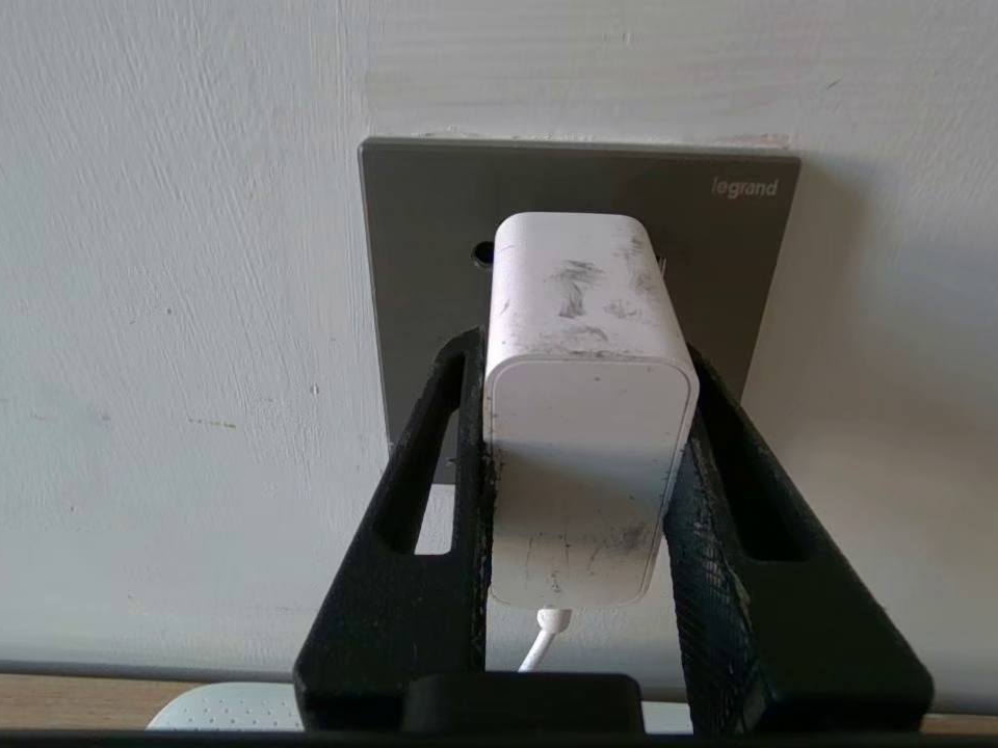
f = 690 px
longest dimension the white adapter
Use a full sentence.
Physically, the white adapter is about 2.8 inches in length.
Width across the white adapter, please. Use a full sentence.
The real width of the white adapter is roughly 1.2 inches.
Which has more distance from the camera: the white adapter or the dark grey wall socket? Use a full sentence.
Between the dark grey wall socket and the white adapter, the one lying at greater depth is the dark grey wall socket.
